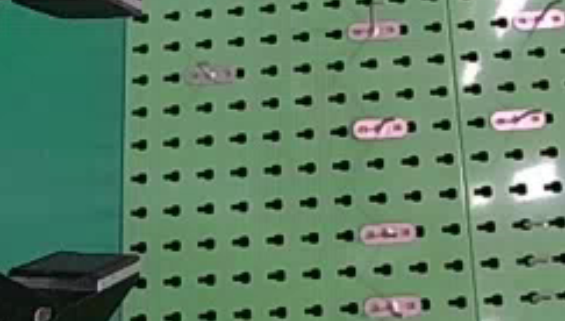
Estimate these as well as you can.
viewer distance to point <189, 47> (millimetres):
799
straight-line distance point <266, 168> to point <196, 310> (millimetres):
221
point <303, 210> depth from viewpoint (millimetres):
731
